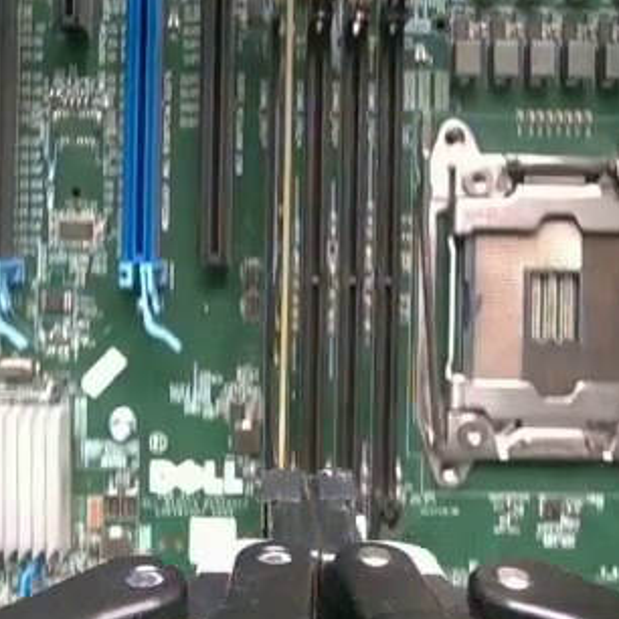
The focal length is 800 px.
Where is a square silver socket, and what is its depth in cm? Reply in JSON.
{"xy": [557, 300], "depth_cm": 22.2}
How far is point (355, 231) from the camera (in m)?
0.222
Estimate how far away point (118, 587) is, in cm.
9.8
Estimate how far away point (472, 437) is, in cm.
21.9
